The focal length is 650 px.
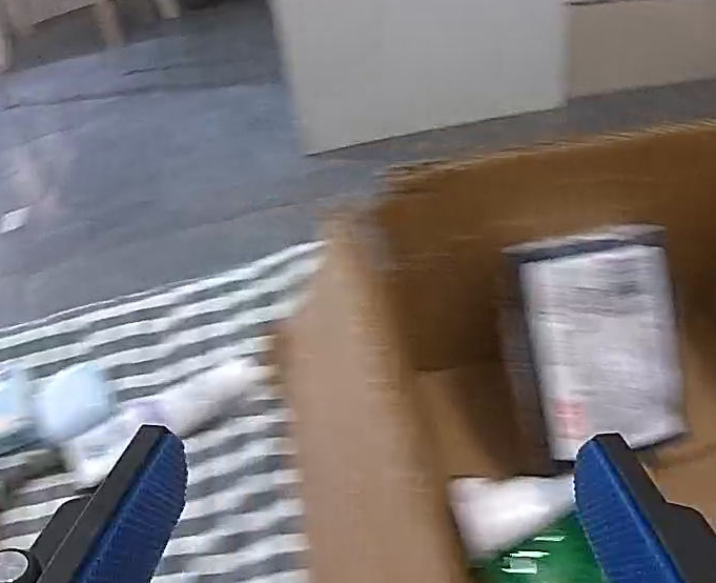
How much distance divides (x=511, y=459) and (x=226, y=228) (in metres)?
0.999

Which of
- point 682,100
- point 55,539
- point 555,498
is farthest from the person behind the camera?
point 682,100

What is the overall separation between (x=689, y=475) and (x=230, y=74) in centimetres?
166.0

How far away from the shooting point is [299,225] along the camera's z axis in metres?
1.237

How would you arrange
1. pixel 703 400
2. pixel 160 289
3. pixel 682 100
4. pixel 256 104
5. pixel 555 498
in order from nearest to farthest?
pixel 555 498, pixel 703 400, pixel 160 289, pixel 682 100, pixel 256 104

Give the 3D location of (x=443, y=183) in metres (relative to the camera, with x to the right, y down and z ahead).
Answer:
(0.041, -0.051, 0.306)

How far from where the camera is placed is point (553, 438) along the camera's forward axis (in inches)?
11.97

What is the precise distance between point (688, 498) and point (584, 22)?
1242 mm

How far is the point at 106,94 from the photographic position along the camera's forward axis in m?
1.764

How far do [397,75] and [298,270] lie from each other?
3.270 feet

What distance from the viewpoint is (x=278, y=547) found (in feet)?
0.933

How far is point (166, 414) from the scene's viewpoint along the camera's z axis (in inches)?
13.04

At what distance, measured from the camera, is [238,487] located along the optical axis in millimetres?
310

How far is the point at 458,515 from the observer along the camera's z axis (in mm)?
303

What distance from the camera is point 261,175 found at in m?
1.362

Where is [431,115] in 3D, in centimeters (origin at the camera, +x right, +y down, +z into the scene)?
(15.8, -38.1, 136.7)

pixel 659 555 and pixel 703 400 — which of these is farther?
pixel 703 400

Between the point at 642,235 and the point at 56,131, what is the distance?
173.7 centimetres

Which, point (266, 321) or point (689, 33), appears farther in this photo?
point (689, 33)

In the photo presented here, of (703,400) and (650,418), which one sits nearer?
(650,418)

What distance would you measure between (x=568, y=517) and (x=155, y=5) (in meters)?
2.396

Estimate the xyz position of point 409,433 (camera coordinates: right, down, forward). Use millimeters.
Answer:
(17, 47, 211)

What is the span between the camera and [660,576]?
0.078 m
